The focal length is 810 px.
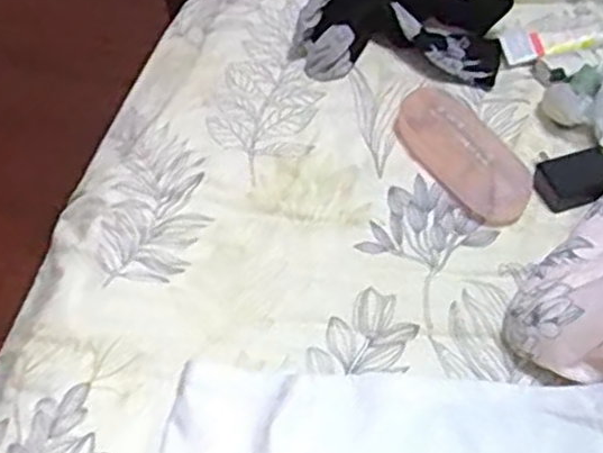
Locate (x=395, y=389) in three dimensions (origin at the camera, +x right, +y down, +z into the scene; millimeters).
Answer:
(69, 119, 592)

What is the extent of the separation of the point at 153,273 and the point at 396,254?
0.200 m

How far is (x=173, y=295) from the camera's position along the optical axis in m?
0.655

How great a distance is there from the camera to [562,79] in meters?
0.793

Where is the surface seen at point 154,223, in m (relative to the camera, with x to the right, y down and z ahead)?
(-0.124, -0.003, 0.707)

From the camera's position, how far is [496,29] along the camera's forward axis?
85.4cm

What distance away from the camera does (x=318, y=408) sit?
0.579m

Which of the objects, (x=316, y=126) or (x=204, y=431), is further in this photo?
(x=316, y=126)

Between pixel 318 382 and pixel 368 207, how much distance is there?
18.2 centimetres

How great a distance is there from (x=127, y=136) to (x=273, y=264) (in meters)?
0.231

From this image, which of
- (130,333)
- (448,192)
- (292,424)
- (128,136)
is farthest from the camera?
(128,136)

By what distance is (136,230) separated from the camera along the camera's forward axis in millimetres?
705

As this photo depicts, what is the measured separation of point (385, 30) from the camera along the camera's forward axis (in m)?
0.848

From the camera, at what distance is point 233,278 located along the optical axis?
666 mm

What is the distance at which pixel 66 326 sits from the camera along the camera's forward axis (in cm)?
65.0

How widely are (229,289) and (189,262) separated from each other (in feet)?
0.141

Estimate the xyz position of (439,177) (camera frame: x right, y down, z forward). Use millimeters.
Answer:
(125, -45, 731)

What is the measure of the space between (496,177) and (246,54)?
310mm

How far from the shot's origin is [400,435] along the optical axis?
0.569m

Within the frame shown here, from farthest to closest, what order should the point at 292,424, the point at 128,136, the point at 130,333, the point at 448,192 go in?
1. the point at 128,136
2. the point at 448,192
3. the point at 130,333
4. the point at 292,424

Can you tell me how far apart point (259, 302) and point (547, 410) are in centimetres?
23.3

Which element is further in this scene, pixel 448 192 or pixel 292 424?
pixel 448 192

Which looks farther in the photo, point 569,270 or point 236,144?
point 236,144
